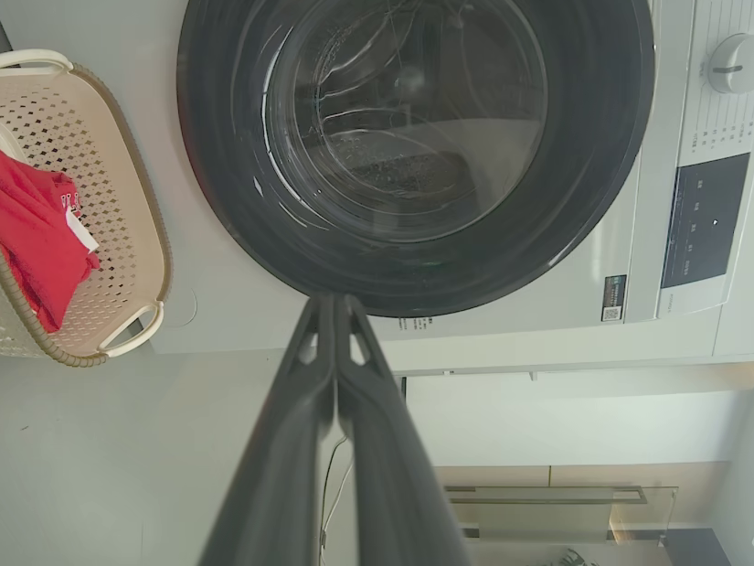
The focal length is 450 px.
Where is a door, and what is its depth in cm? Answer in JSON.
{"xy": [417, 109], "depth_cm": 50.7}
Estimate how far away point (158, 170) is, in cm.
54.2
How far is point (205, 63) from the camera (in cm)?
45.8
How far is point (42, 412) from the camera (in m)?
0.553
